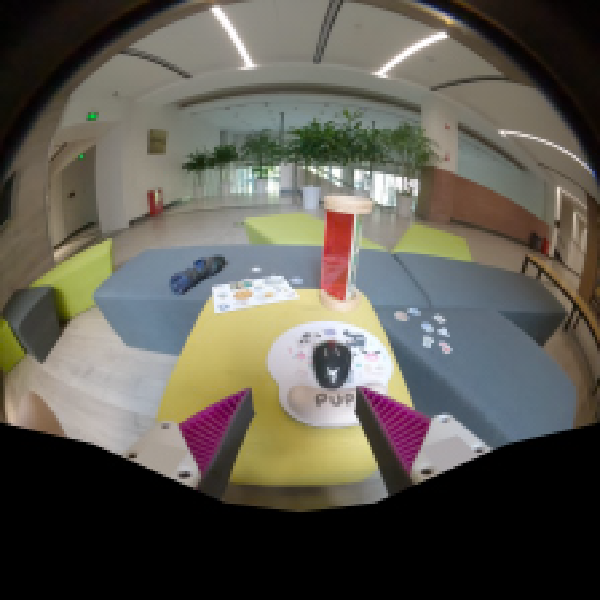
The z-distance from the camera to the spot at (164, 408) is 30.1 cm.
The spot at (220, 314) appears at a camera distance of 52.3 cm.
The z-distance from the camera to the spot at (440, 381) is 43.1 cm.
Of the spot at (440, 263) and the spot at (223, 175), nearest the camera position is the spot at (440, 263).
